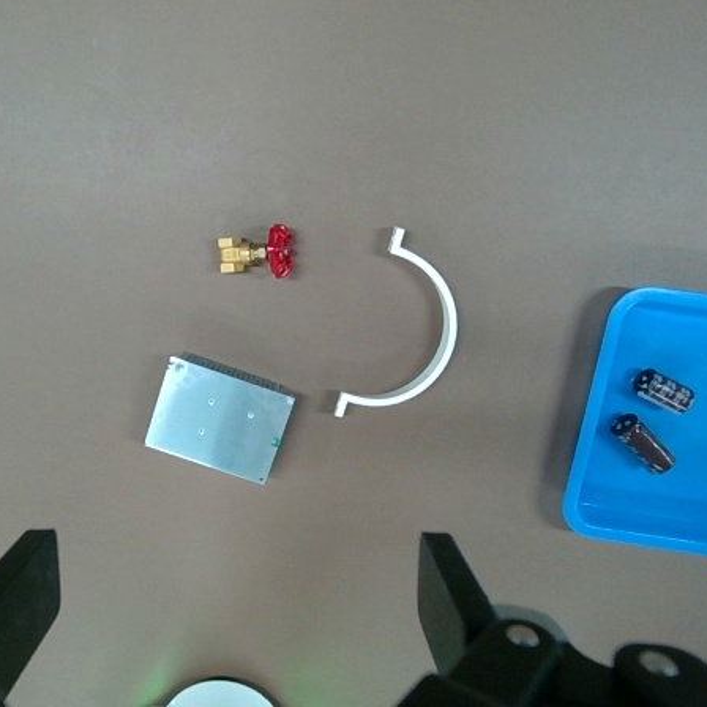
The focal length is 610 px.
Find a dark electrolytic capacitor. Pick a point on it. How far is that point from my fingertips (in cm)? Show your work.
Where the fingertips would meet: at (238, 566), depth ≈ 16.4 cm
Dark electrolytic capacitor: at (630, 430), depth ≈ 61.2 cm
Ahead = object depth − fingertip depth = 61.2 − 16.4 = 44.8 cm
Right of the fingertips ≈ 36.7 cm
Down from the fingertips ≈ 3.4 cm
Total distance = √(ahead² + right² + down²) = √(44.8² + 36.7² + 3.4²) = 58.0 cm
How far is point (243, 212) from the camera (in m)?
0.615
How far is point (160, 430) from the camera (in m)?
0.618
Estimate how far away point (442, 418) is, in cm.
64.3
